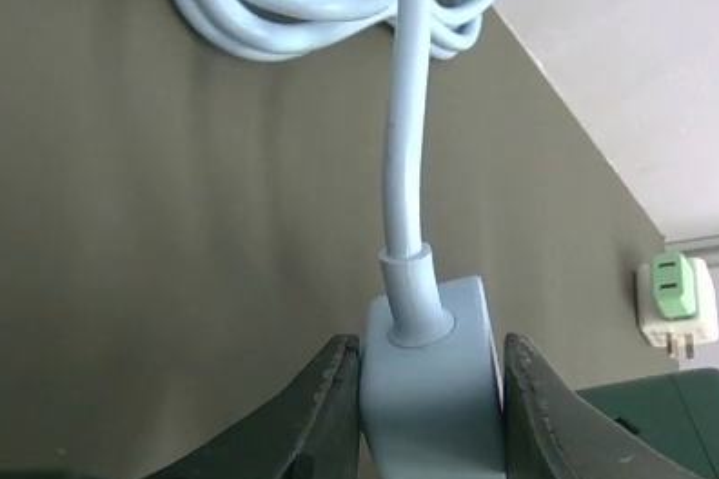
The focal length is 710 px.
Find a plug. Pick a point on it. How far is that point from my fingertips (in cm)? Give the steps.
Where the fingertips would meet: pixel (431, 352), depth ≈ 14.9 cm
Plug: pixel (674, 285), depth ≈ 52.9 cm
Forward = object depth − fingertip depth = 52.9 − 14.9 = 38.0 cm
Right of the fingertips ≈ 18.4 cm
Down from the fingertips ≈ 0.0 cm
Total distance = √(forward² + right² + down²) = √(38.0² + 18.4² + 0.0²) = 42.2 cm
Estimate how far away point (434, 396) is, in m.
0.127
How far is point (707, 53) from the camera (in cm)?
41.5
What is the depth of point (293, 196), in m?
0.197
